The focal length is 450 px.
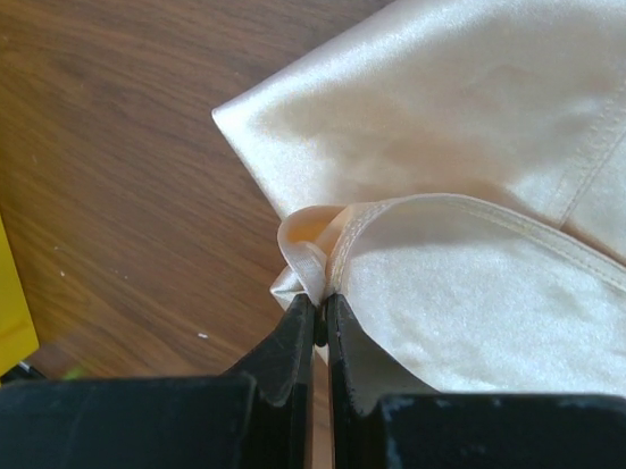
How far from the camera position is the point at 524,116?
147 millimetres

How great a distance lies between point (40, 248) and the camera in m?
0.37

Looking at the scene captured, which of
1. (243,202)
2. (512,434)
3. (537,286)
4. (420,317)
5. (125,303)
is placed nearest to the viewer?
(512,434)

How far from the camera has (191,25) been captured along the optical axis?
0.681 feet

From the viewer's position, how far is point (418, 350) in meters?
0.21

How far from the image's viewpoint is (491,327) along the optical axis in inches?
7.54

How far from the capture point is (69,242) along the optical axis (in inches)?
13.64

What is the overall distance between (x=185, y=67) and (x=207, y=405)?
21.5cm

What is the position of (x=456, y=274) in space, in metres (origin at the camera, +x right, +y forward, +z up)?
(0.062, 0.190, -0.017)

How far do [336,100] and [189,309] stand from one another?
19.8 centimetres

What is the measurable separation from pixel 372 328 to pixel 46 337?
15.21 inches

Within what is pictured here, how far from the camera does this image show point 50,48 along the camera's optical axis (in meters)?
0.26

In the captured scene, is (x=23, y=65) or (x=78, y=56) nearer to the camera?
(x=78, y=56)

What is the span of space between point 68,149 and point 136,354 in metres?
0.18

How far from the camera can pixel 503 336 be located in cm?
19.1

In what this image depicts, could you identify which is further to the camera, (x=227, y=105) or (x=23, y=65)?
(x=23, y=65)

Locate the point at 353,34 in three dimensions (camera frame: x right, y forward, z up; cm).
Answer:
(1.4, 15.3, 6.8)

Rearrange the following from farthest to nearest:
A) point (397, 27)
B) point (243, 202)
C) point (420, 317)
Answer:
point (243, 202)
point (420, 317)
point (397, 27)

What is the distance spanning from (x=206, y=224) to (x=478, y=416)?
0.797 ft

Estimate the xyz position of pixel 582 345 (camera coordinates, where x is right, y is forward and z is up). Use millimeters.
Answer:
(109, 175, -45)

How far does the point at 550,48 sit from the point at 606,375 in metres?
0.13

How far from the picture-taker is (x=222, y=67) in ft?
0.69

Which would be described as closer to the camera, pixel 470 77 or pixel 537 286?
pixel 470 77
